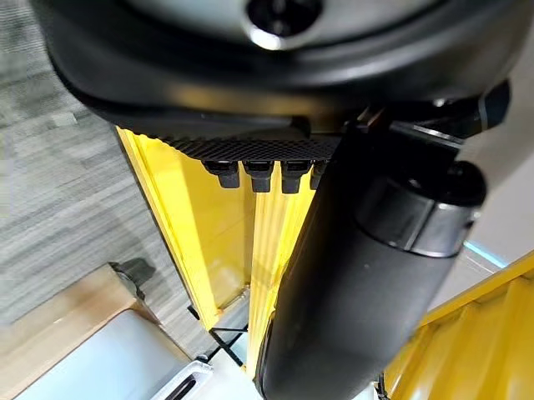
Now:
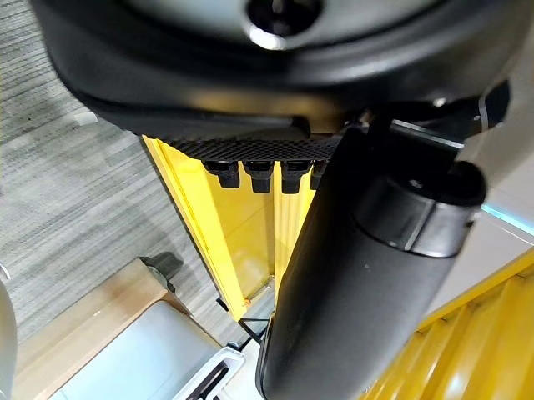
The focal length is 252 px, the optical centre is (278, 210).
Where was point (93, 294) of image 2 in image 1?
[55, 300]
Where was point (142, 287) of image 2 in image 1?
[109, 294]
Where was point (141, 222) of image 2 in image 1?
[114, 227]
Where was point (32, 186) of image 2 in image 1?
out of view
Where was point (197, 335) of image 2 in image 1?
[165, 347]
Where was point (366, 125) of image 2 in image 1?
on the gripper
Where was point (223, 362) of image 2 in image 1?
[191, 376]
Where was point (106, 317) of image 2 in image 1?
[68, 325]
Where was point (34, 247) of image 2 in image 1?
out of view
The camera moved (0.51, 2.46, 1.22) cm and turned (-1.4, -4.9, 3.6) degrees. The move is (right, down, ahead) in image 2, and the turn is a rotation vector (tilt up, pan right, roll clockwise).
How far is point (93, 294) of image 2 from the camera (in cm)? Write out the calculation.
In image 1: (55, 300)
Lens distortion: small
Without the rotation = (55, 300) rotated by (1.4, 4.9, -3.6) degrees = (98, 300)
Shift in y = 300 - 294 = 6 px, too small to triangulate
Depth by eye: about 81.6 cm
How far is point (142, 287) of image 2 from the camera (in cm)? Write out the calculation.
In image 1: (109, 294)
Lens distortion: small
Without the rotation = (109, 294) rotated by (1.4, 4.9, -3.6) degrees = (145, 292)
Shift in y = 292 - 287 = 5 px, too small to triangulate
Depth by eye: about 83.2 cm
